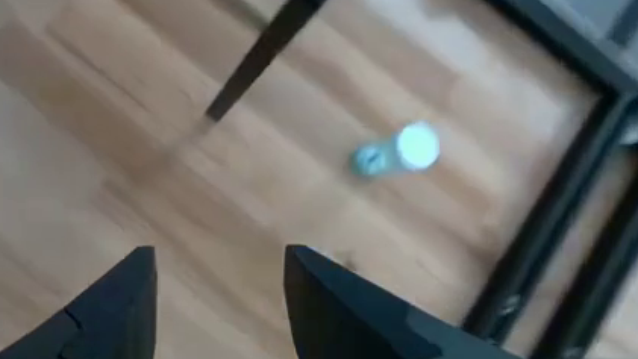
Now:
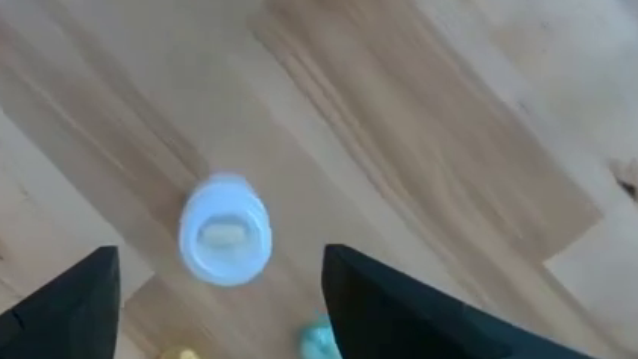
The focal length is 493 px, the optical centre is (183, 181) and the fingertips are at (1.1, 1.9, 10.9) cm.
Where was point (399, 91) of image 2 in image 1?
[196, 227]
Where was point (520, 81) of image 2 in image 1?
[270, 211]
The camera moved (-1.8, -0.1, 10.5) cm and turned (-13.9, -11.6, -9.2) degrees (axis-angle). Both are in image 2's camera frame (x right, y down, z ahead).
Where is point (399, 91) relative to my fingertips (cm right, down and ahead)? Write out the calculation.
Same point in image 1: (196, 227)
Lens distortion: small
Without the rotation = (196, 227) rotated by (13.9, 11.6, 9.2) degrees = (300, 116)
Shift in x = 300 − 399 = -99 px
Pixels from centre = 300 − 183 = 117 px
Depth = (focal length × move right − pixels from centre × move ahead) ÷ shift = (493 × (-1.8) − 117 × 10.5) ÷ (-99) = (-887.4 − 1228.5) ÷ (-99) = -2115.9 ÷ (-99) = 21.4 cm
Right of the camera = (x − centre x) × depth ÷ focal length = (399 − 183) × 21.4 ÷ 493 = 9.4 cm
Down from the camera = (y − centre y) × depth ÷ focal length = (91 − 181) × 21.4 ÷ 493 = -3.9 cm
From the fingertips = (right, down, depth) − fingertips = (9.4, -3.9, 21.4) − (1.1, 1.9, 10.9) = (8.3, -5.8, 10.5) cm
Would closing now pinch that exact spot? no
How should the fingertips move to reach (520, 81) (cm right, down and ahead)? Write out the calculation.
Same point in image 1: (270, 211)
Lens distortion: small
Without the rotation = (270, 211) rotated by (13.9, 11.6, 9.2) degrees = (384, 112)
Shift in x = 384 − 520 = -136 px
Pixels from centre = 384 − 183 = 201 px
Depth = (focal length × move right − pixels from centre × move ahead) ÷ shift = (493 × (-1.8) − 201 × 10.5) ÷ (-136) = (-887.4 − 2110.5) ÷ (-136) = -2997.9 ÷ (-136) = 22.0 cm
Right of the camera ≈ 15.2 cm
Down from the camera ≈ -4.6 cm
From the fingertips = (right, down, depth) − fingertips = (15.2, -4.6, 22.0) − (1.1, 1.9, 10.9) = (14.1, -6.5, 11.1) cm
Would closing now pinch that exact spot? no
